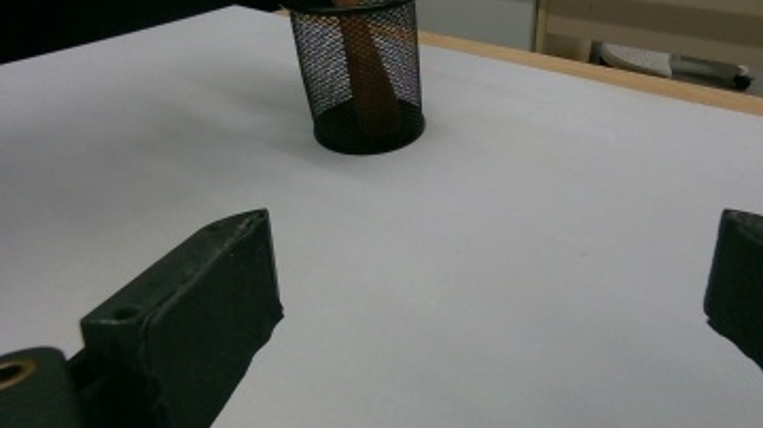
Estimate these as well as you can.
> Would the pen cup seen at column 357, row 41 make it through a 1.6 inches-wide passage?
No.
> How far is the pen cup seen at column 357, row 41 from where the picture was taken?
276 millimeters.
